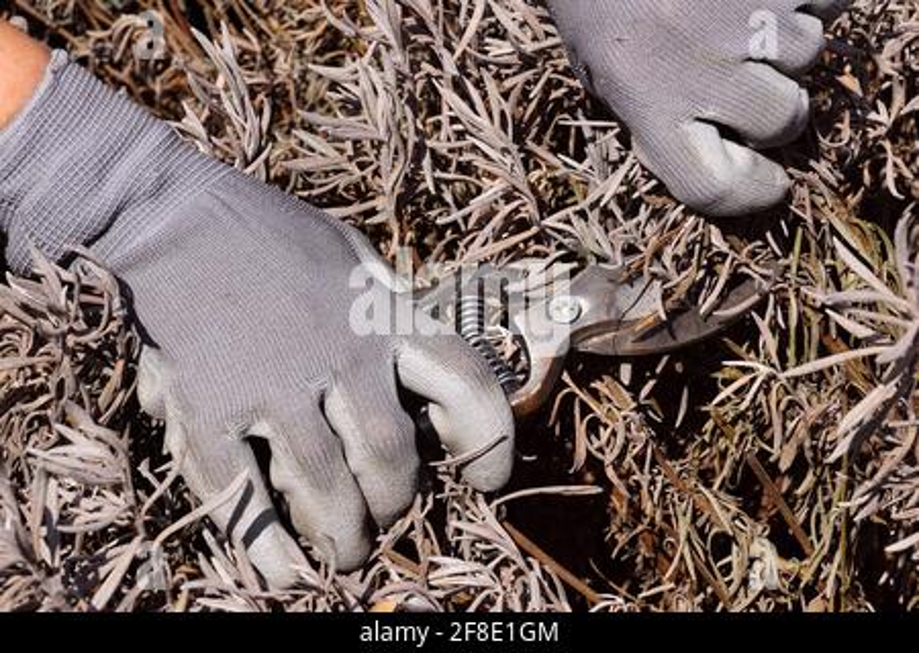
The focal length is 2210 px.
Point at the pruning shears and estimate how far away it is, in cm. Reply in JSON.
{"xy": [574, 319], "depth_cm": 78.2}
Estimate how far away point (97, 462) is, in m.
0.712
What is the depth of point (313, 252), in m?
0.762
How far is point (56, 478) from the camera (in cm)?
71.2
